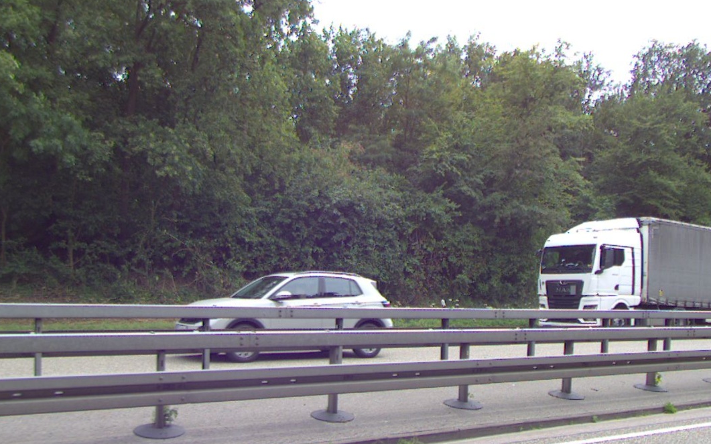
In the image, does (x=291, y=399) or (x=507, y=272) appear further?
(x=507, y=272)

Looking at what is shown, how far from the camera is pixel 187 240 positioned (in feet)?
81.3

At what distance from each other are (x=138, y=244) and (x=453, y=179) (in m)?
15.1

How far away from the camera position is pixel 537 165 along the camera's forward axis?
3299 cm

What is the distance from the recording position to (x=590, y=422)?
7.85 meters

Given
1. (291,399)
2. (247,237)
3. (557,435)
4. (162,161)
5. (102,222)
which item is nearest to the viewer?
(557,435)

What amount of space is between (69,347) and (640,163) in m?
42.4

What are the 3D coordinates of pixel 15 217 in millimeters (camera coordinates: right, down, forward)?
(-13421, -191, 25439)

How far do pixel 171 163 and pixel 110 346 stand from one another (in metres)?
14.7

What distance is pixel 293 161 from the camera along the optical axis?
3004cm

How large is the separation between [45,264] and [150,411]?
1870 centimetres

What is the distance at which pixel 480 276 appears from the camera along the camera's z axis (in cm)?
3290

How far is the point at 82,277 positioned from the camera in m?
22.6

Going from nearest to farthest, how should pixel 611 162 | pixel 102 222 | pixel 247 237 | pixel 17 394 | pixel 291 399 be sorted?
pixel 17 394, pixel 291 399, pixel 102 222, pixel 247 237, pixel 611 162

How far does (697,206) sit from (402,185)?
64.5 ft

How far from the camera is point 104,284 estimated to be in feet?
73.7

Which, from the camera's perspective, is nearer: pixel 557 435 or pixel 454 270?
pixel 557 435

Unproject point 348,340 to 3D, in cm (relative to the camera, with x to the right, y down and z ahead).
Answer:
(-9, 129, 739)

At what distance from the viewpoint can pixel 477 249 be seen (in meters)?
32.8

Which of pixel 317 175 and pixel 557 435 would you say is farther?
pixel 317 175

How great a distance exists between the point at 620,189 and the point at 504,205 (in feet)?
46.4

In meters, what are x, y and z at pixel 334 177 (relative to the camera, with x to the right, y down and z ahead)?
(-0.97, -1.89, 29.60)

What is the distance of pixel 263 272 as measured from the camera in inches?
1057
